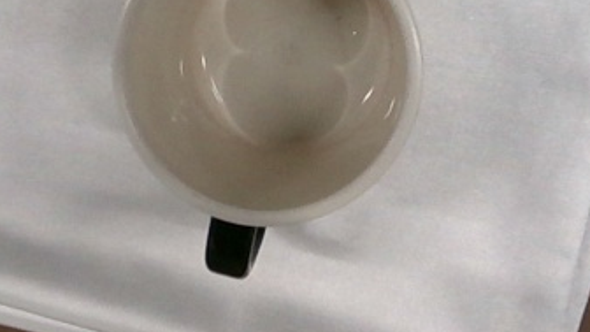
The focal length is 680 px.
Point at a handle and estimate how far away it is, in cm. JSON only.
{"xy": [236, 246], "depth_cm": 24.7}
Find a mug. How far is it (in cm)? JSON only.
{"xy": [269, 67], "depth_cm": 28.9}
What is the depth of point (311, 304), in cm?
29.5
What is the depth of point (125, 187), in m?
0.30
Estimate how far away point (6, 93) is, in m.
0.31
